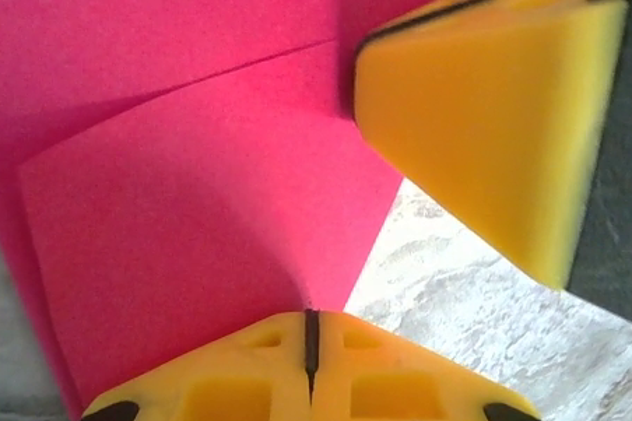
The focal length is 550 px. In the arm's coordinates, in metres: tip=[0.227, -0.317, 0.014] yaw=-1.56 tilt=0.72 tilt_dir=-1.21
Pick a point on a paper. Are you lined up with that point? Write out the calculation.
Paper: pixel (197, 14)
Spot straight below the gripper: (300, 340)
Gap right in the image ~ -0.017 m
Gap up in the image ~ 0.054 m
Image right, in the arm's axes = (cos(yaw), sin(yaw)) = (cos(-1.56), sin(-1.56)) = (0.011, -1.000)
Image up, in the arm's axes = (-sin(yaw), cos(yaw)) = (1.000, 0.011)
Move = gap right * image right + gap up * image up = -0.017 * (0.011, -1.000) + 0.054 * (1.000, 0.011) = (0.054, 0.018) m
New position = tip + move = (0.227, -0.317) + (0.054, 0.018) = (0.281, -0.299) m
Length of the move = sqrt(0.054**2 + 0.018**2) = 0.057 m
Lined up (within 0.02 m)? 0.057 >= 0.02, so no
